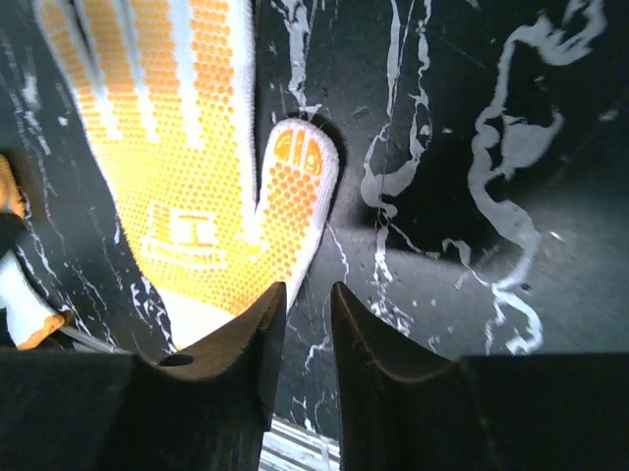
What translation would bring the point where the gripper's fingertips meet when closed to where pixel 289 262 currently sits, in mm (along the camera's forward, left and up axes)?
(29, 9, 9)

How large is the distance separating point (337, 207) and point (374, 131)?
3.6 centimetres

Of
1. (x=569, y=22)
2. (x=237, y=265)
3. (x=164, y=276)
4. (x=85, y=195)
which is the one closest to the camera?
(x=569, y=22)

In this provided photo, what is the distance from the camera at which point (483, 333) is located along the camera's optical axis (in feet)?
0.518

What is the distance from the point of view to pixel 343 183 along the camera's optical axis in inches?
6.08

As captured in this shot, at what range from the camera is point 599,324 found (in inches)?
5.29

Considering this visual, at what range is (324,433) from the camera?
248 mm

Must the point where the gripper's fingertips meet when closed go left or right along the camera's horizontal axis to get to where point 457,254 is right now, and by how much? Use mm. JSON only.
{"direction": "right", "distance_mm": 57}

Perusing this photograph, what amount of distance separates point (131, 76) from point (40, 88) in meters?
0.085

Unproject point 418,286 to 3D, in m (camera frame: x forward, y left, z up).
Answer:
(0.161, -0.043, -0.019)

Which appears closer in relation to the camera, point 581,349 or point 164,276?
point 581,349

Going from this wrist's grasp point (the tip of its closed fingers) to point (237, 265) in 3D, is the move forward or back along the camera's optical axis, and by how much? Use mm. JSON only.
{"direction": "forward", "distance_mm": 47}

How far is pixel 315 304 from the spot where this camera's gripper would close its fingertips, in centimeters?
4.7

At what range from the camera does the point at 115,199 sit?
22.0cm

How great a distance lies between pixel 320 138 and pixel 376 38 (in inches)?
1.50

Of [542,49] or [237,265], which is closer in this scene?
[542,49]

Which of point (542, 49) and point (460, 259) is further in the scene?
point (460, 259)

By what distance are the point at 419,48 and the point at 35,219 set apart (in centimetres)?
30.1

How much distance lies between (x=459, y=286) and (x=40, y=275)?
1.145 feet

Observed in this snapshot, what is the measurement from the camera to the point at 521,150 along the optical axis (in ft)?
0.393

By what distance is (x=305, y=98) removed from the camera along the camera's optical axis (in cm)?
14.4

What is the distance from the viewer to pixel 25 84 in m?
0.217

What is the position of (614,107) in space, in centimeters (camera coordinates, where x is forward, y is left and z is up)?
(10.4, -8.2, 3.6)

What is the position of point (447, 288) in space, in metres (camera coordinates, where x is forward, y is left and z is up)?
(0.156, -0.054, -0.020)

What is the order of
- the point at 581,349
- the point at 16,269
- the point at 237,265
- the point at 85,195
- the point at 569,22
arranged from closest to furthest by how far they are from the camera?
1. the point at 569,22
2. the point at 581,349
3. the point at 237,265
4. the point at 85,195
5. the point at 16,269

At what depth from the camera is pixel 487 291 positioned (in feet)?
0.486

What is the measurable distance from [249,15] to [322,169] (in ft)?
0.197
